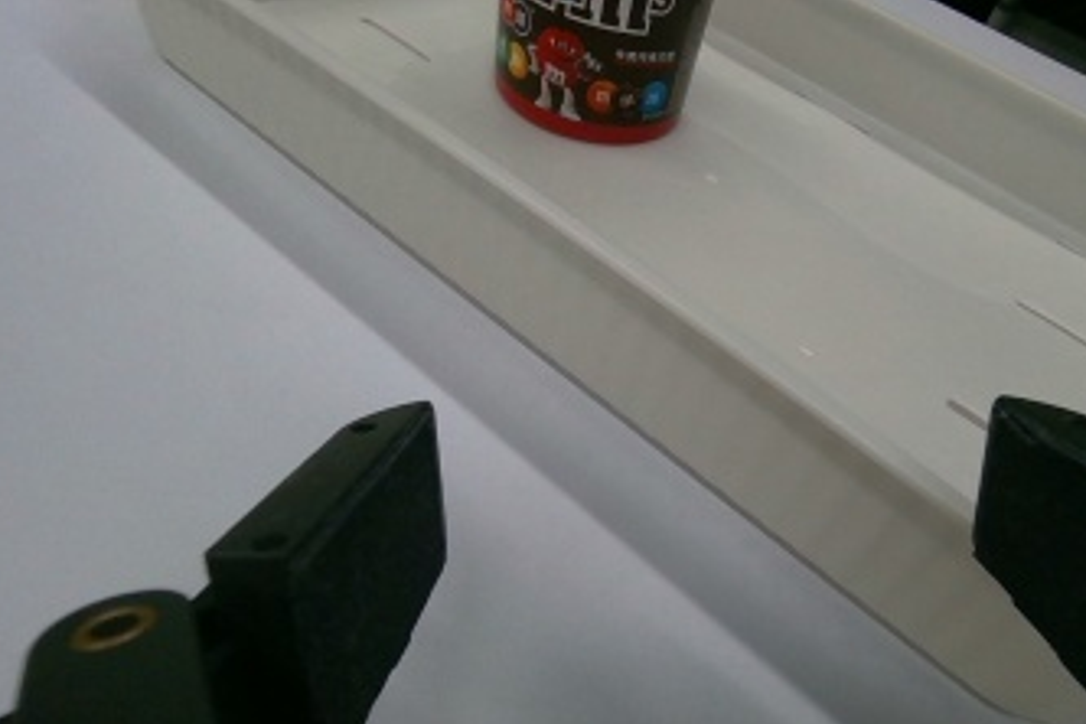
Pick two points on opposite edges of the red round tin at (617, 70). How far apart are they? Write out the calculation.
Real size ≈ 6.0 cm
Opposite edges: (497, 70), (689, 70)
Apparent size = 689 − 497 = 192 px
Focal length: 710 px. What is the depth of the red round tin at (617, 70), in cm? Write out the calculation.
Depth = focal length × real size ÷ apparent size = 710 × 6.0 ÷ 192 = 22.2 cm
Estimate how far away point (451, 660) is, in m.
0.12
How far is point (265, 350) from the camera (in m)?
0.15
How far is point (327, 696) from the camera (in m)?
0.07
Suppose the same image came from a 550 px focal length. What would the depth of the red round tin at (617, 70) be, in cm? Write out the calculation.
Depth = focal length × real size ÷ apparent size = 550 × 6.0 ÷ 192 = 17.2 cm
